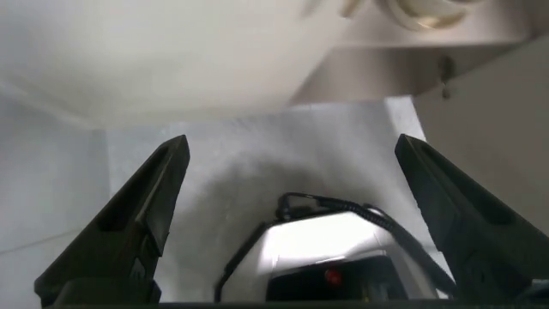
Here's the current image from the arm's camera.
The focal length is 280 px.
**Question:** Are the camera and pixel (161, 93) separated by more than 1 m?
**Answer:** no

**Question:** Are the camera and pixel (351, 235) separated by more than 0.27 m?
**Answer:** yes

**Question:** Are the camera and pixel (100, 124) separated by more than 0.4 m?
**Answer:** yes

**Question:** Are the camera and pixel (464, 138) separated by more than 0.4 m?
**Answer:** yes

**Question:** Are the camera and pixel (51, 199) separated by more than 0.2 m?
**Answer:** yes

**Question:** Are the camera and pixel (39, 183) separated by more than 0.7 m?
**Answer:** no

